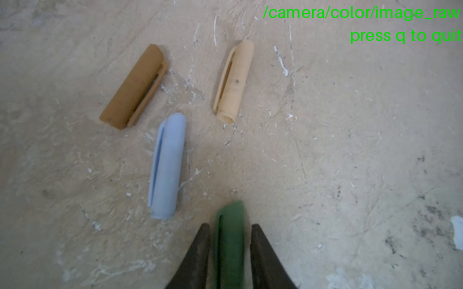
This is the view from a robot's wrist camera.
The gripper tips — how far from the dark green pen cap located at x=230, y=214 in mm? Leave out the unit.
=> 12
